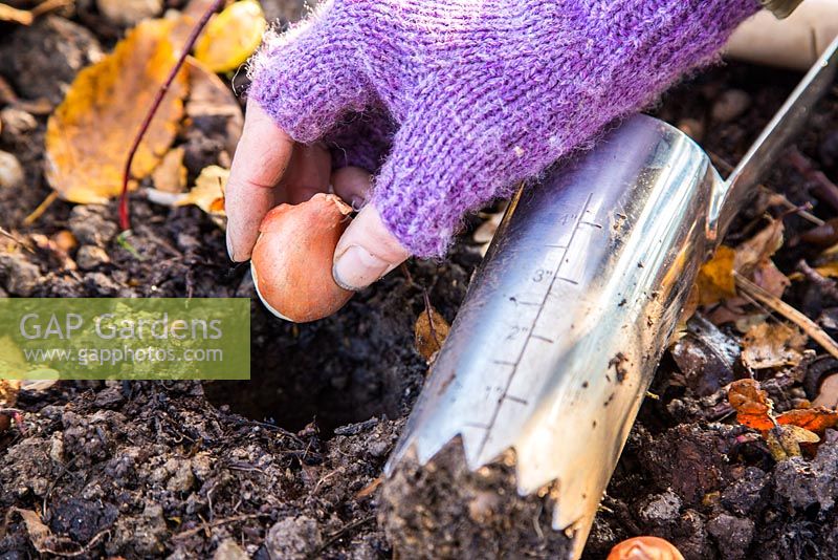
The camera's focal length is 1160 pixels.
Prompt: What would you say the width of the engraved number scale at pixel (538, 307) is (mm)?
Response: 13 millimeters

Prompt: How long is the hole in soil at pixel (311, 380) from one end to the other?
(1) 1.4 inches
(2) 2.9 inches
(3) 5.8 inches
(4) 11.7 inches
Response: 2

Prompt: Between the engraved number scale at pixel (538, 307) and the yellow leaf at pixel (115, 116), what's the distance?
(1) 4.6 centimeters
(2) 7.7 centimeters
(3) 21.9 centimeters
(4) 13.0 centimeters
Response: 3

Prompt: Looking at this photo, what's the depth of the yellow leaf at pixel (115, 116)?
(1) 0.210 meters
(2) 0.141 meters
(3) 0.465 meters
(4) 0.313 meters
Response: 3

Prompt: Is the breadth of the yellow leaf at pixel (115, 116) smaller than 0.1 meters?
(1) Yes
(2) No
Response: 1

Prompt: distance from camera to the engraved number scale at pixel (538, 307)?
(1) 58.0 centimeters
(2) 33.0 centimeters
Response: 2

